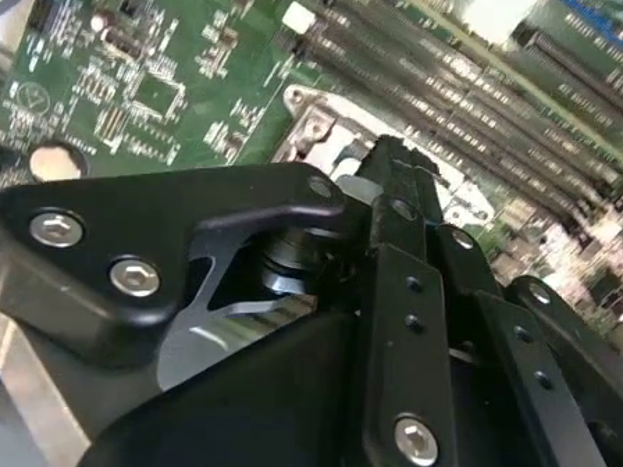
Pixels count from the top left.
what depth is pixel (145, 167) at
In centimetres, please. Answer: 23 centimetres.
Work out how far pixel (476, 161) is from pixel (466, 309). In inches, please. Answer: 5 inches.
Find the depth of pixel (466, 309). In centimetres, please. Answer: 10 centimetres.
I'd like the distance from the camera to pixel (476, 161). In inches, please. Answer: 9 inches.
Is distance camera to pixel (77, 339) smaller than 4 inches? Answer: Yes.
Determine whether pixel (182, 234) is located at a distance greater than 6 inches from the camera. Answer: No.
